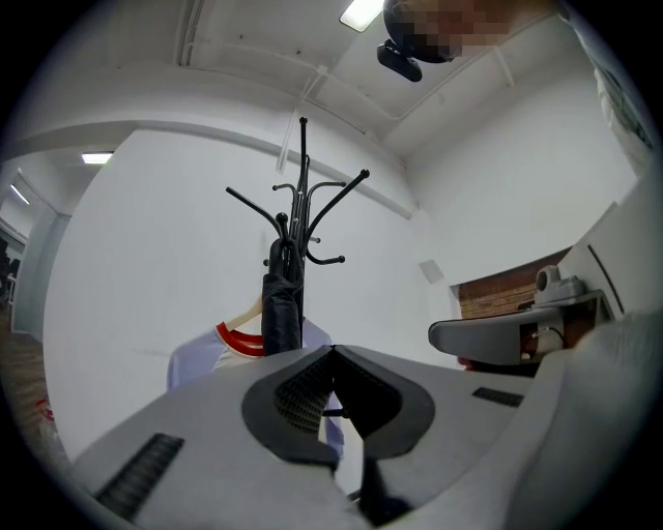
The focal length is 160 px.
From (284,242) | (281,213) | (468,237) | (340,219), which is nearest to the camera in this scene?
(281,213)

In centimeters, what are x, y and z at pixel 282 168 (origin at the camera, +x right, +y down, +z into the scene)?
(-30.7, -60.0, 85.1)

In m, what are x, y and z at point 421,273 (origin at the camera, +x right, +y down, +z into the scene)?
(0.797, 0.079, 1.288)

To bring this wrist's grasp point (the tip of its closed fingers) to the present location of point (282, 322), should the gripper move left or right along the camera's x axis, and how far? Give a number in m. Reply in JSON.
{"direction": "left", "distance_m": 0.088}

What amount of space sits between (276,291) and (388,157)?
221.7cm

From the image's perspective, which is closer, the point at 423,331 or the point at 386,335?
the point at 386,335

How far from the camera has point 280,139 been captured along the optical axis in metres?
0.87

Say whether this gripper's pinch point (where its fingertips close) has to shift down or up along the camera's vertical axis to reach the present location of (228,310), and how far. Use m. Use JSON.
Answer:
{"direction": "down", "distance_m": 0.113}

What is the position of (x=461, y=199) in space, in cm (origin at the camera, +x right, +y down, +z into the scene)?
(128.2, -65.4, 121.9)

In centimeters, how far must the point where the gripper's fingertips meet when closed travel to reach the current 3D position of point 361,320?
74.4

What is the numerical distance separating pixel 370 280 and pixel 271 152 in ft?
3.42

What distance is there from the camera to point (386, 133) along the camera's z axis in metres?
1.57

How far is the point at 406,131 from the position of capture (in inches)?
59.13

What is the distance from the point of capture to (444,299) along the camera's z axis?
119.4 cm

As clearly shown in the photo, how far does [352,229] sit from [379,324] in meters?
0.62

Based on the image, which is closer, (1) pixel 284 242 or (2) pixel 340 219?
(1) pixel 284 242

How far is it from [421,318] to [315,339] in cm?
99.6

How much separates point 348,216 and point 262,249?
616mm

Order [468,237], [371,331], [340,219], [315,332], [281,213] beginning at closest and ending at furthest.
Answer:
[281,213], [315,332], [371,331], [340,219], [468,237]

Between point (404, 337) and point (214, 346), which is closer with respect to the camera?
point (214, 346)

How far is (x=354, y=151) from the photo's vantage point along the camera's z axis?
1.31 m

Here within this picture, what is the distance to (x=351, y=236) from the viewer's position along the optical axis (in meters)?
0.97

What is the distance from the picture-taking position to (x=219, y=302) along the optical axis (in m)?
0.49

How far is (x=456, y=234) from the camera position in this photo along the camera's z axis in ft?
4.06

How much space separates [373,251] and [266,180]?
2.599ft

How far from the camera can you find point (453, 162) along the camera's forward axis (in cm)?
129.8

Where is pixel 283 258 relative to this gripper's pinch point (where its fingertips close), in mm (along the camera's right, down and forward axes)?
(-101, -66, 180)
